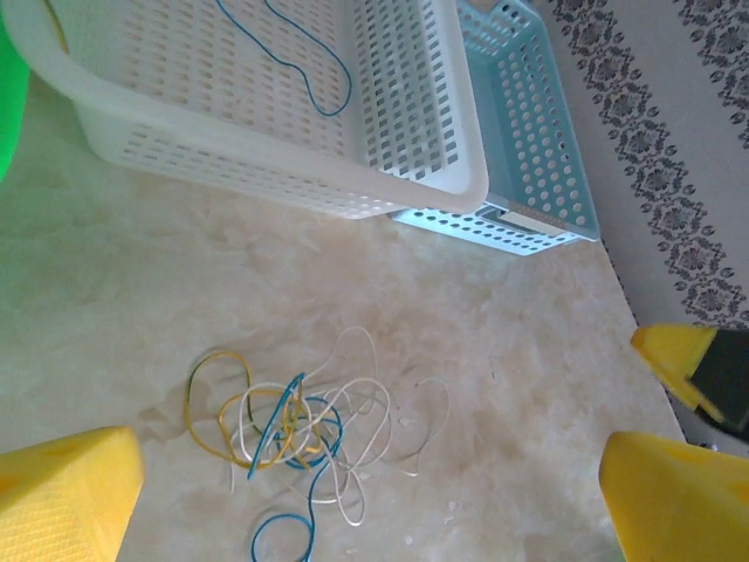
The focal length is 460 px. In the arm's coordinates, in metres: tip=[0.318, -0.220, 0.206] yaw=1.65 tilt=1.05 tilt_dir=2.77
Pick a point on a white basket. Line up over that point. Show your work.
White basket: at (417, 146)
Going straight down, the gripper lands at: (142, 480)
Offset right in the image ≈ 0.130 m
Offset up in the image ≈ 0.234 m
Image right, in the arm's axes = (cos(yaw), sin(yaw)) = (cos(1.65), sin(1.65)) = (-0.079, 0.997)
Image up, in the arm's axes = (-sin(yaw), cos(yaw)) = (-0.997, -0.079)
Move = offset right × image right + offset up × image up = 0.130 × (-0.079, 0.997) + 0.234 × (-0.997, -0.079) = (-0.244, 0.111) m
Target = tip + move = (0.318, -0.220) + (-0.244, 0.111) = (0.074, -0.109) m
Length of the move = √((-0.244)² + 0.111²) = 0.268 m
Already lined up (within 0.02 m)? 0.268 ≥ 0.02, so no
